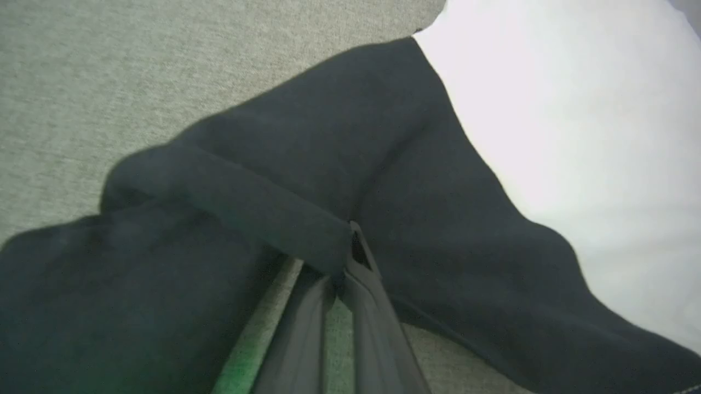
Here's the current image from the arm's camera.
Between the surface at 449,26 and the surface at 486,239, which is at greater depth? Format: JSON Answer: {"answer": "surface at 449,26"}
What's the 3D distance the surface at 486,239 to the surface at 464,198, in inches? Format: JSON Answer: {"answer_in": 0.8}
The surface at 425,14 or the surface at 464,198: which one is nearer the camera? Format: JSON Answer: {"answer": "surface at 464,198"}
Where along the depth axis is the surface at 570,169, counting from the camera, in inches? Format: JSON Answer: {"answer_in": 5.4}
